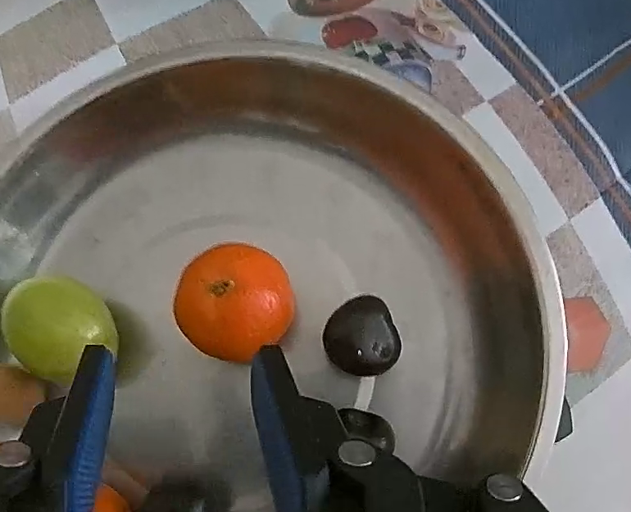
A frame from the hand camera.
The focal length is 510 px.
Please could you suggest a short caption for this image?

Gripper over fruit in a metal bowl

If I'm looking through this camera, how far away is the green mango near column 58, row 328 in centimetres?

Approximately 15.4 cm.

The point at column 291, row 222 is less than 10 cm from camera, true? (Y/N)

N.

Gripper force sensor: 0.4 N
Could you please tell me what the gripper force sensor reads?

0.4 N

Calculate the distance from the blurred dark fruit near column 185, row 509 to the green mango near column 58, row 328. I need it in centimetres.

Looks like 8.2 cm.

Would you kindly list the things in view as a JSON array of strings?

["round metal bowl", "orange citrus fruit", "green fruit", "shiny dark round object", "brownish round object", "black and blue gripper jaws", "patterned cloth"]

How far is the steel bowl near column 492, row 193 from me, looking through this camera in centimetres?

About 16.2 cm.

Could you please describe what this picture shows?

A gripper with black and blue jaws reaches into a round metal bowl holding an orange citrus fruit, a green fruit and a shiny dark object, all set on a patterned cloth.

